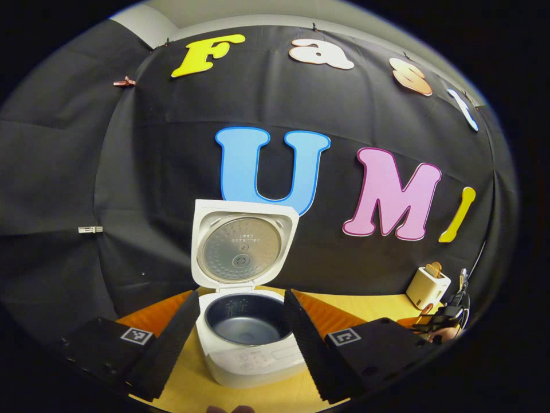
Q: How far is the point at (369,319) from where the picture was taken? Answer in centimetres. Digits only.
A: 49.4
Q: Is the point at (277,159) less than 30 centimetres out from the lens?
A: no
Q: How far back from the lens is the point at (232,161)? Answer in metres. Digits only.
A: 0.523
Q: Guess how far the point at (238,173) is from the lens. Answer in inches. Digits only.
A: 20.9
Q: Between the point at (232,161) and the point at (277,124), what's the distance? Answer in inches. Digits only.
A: 7.3
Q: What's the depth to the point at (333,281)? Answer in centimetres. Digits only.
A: 61.5
